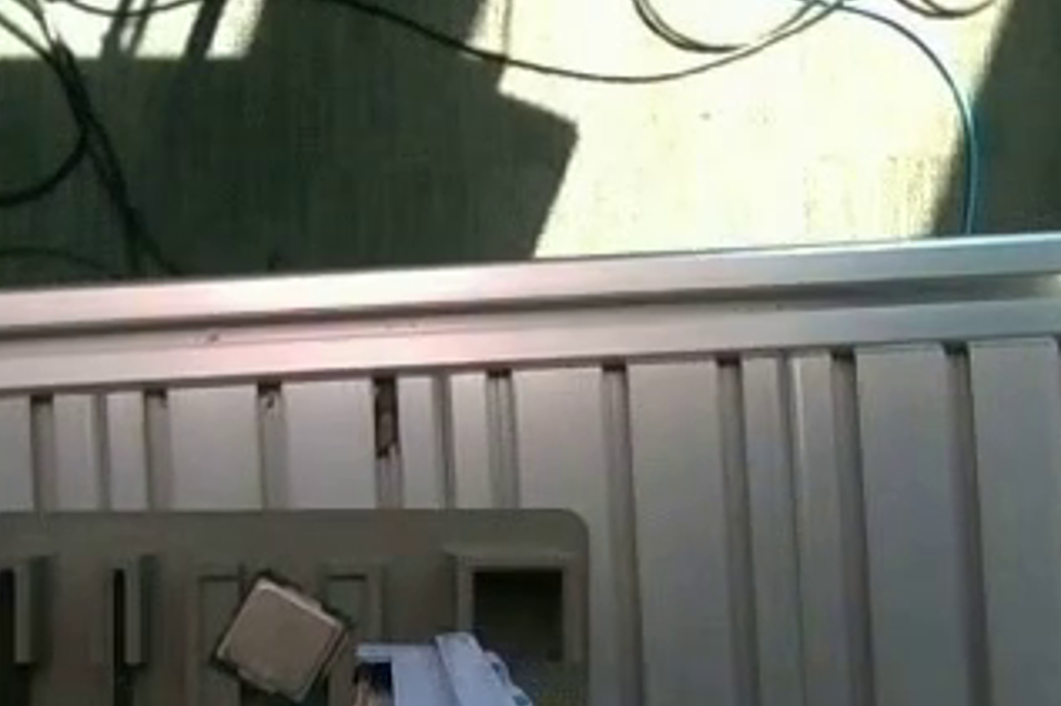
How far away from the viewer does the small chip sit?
roughly 0.437 meters

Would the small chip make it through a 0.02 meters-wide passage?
nope

